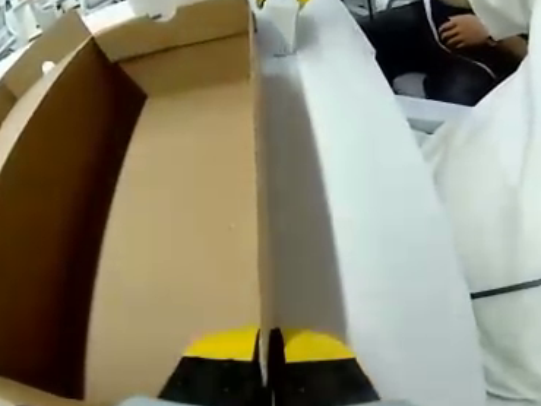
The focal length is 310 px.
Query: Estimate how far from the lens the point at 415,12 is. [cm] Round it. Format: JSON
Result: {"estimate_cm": 70}
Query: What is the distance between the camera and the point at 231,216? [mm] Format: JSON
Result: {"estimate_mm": 202}
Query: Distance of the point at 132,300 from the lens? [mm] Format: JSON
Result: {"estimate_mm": 174}
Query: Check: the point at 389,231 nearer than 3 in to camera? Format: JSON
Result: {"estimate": false}
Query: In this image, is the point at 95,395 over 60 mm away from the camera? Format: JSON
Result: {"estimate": true}
